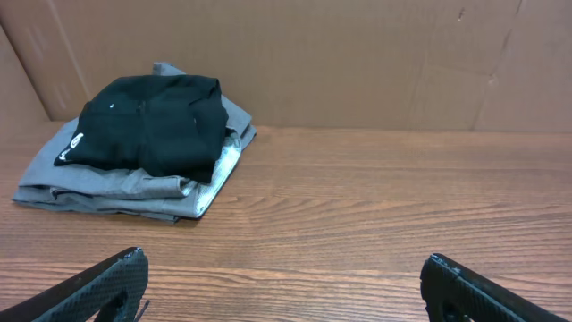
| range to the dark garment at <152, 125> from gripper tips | 0.340m |
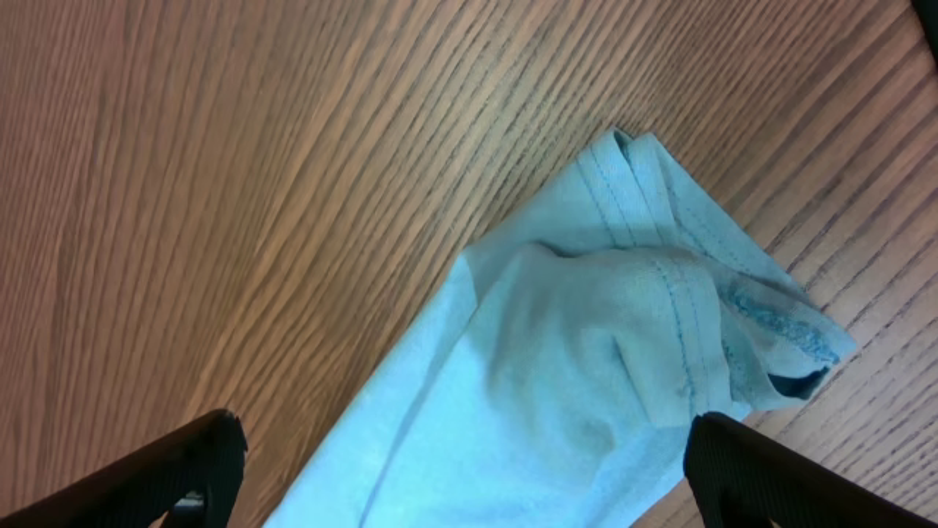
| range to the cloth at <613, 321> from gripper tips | 0.083m |
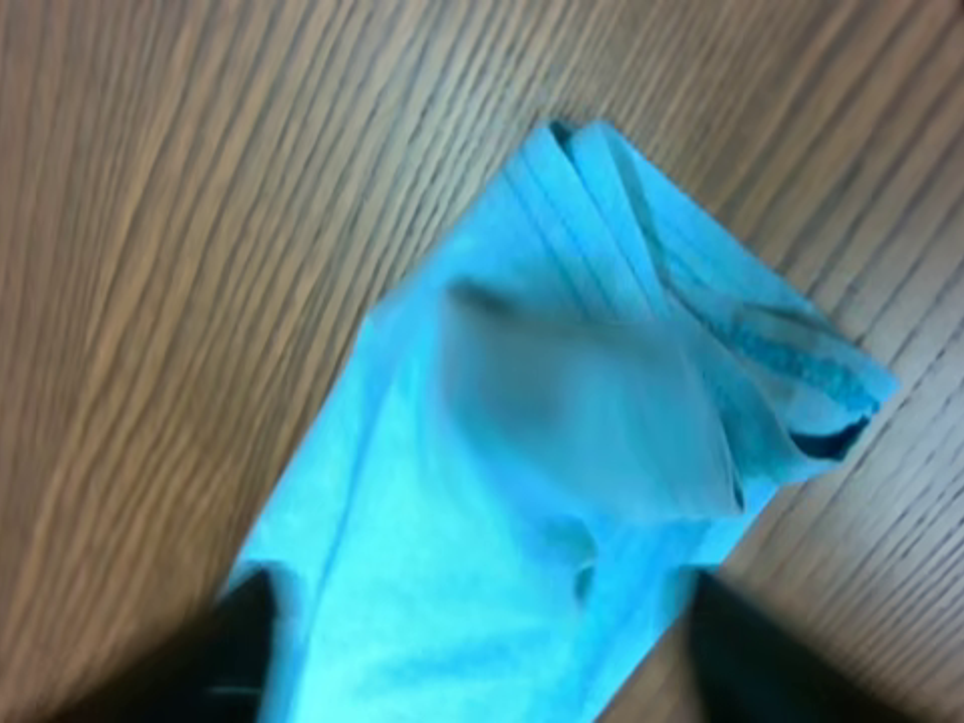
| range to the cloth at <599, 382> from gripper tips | 0.103m |
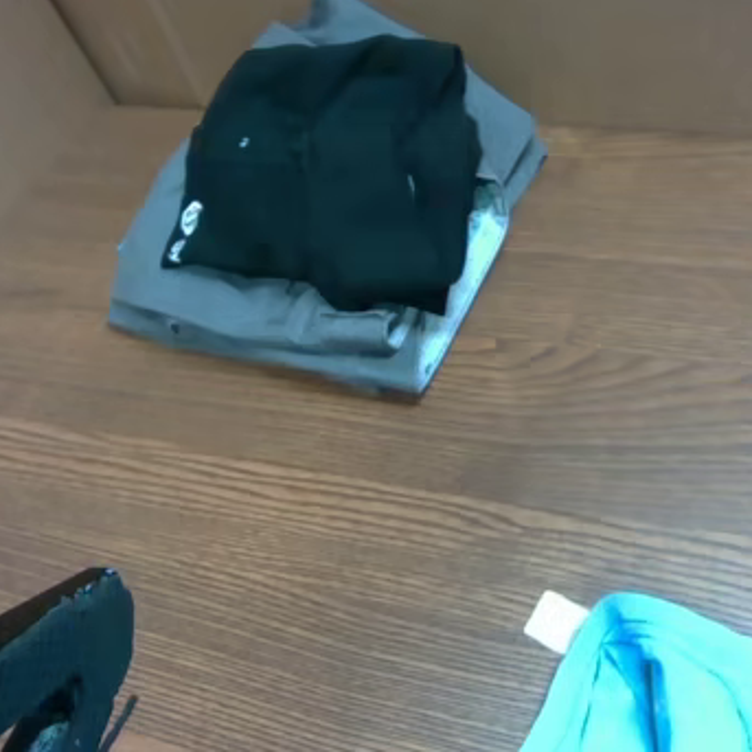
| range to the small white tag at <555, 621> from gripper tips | 0.302m |
